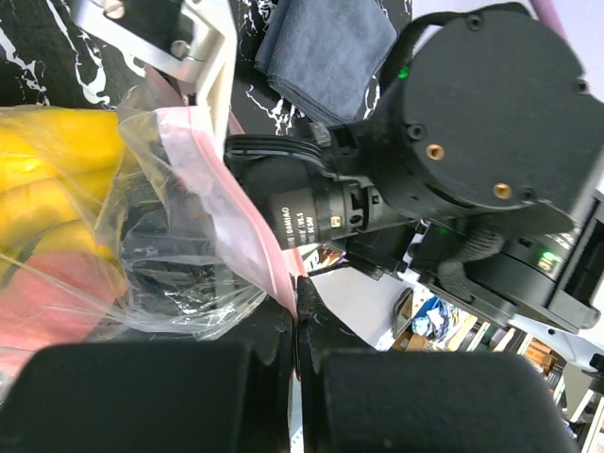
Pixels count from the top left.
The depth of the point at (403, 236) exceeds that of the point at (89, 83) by 150 mm.
